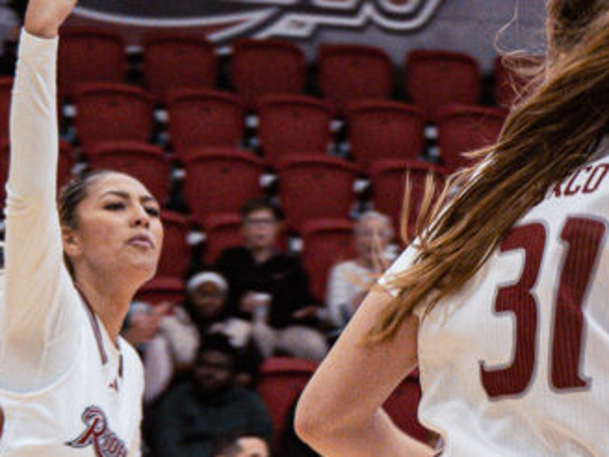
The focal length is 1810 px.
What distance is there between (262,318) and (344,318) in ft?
1.42

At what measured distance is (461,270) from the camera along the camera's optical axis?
7.31 feet

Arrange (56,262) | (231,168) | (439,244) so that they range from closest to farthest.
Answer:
(439,244), (56,262), (231,168)

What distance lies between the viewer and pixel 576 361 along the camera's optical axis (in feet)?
6.89

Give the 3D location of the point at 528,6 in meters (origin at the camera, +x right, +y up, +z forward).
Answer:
(1.92, 1.91, 15.53)

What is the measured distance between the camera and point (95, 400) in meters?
4.01

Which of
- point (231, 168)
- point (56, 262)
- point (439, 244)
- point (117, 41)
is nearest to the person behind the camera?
point (439, 244)

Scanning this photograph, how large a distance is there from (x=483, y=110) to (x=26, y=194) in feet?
33.2

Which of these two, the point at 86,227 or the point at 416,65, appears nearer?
the point at 86,227

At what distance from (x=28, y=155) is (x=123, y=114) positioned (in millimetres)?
9518

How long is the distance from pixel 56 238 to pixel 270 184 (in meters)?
8.93

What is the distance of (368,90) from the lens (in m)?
14.8

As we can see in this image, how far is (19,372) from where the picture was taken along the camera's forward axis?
390cm

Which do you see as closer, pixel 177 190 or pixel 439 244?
pixel 439 244

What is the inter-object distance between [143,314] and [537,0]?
301 inches

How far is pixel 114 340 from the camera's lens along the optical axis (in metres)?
4.29

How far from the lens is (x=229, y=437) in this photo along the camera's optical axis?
6916 millimetres

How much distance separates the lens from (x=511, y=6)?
1590 cm

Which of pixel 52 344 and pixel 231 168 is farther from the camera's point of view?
pixel 231 168

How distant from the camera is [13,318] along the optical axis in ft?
12.7

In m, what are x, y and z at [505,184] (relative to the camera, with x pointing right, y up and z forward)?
(0.25, 0.05, 2.25)

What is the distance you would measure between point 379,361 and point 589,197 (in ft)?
1.23

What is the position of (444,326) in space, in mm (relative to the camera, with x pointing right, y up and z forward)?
(174, -121, 2242)
